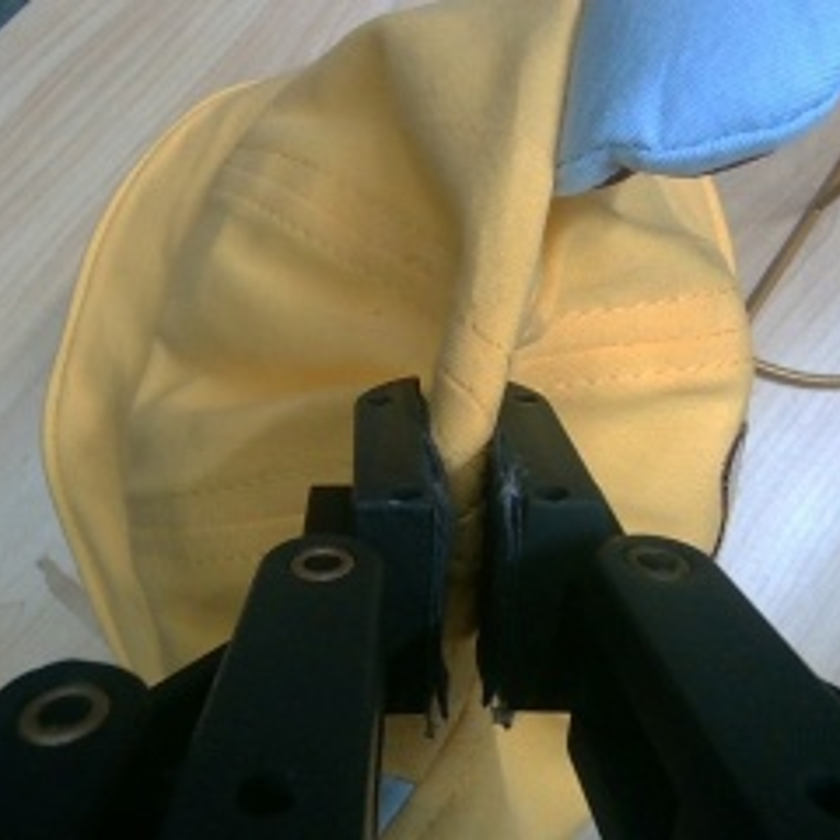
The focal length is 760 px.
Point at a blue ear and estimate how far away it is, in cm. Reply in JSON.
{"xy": [705, 78], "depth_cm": 9.2}
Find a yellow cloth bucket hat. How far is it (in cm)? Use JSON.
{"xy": [341, 246], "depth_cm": 14.9}
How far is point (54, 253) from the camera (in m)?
0.336
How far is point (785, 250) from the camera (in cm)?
32.8
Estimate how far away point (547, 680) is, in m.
0.084
